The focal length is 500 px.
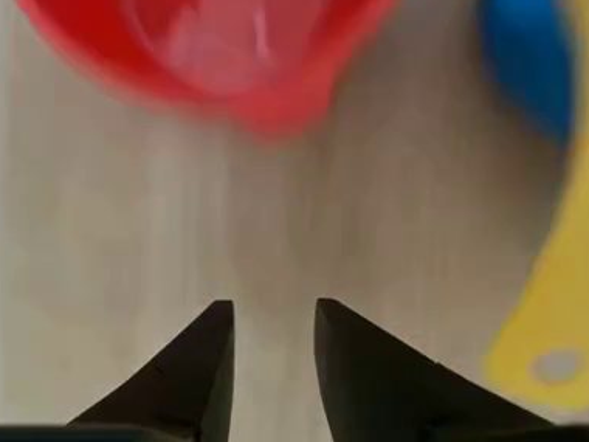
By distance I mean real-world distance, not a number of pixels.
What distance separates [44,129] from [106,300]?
0.056 meters

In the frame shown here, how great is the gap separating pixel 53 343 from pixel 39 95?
0.077 m

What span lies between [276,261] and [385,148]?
0.046 metres

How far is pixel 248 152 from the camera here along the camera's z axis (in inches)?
5.89

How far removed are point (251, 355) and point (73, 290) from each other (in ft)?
0.194

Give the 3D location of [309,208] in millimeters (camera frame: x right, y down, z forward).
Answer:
(4, -4, 151)

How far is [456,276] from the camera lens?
0.155 meters

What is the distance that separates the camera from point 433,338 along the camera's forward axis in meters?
0.156

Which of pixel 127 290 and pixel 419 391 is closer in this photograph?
pixel 419 391

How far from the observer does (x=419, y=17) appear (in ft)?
0.492

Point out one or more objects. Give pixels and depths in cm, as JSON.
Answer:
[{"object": "red cup", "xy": [213, 20], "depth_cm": 13.5}]

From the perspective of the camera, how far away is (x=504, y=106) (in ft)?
0.502

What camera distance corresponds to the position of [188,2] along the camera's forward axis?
5.34 inches

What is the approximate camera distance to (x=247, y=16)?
0.449ft

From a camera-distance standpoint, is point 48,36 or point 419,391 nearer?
point 419,391

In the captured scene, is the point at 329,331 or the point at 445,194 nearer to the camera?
the point at 329,331

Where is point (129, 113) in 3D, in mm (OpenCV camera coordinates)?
(-50, -32, 147)

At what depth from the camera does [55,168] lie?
0.146m
